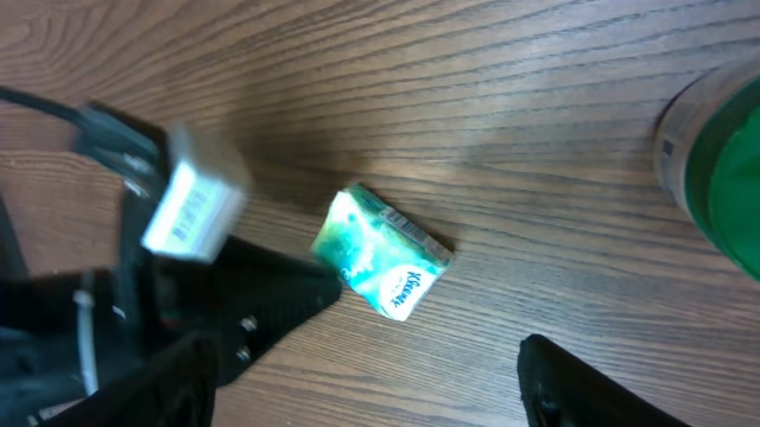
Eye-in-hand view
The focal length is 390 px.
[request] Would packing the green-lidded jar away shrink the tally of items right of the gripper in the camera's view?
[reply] Yes
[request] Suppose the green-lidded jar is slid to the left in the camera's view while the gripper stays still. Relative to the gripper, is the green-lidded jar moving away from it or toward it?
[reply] Toward it
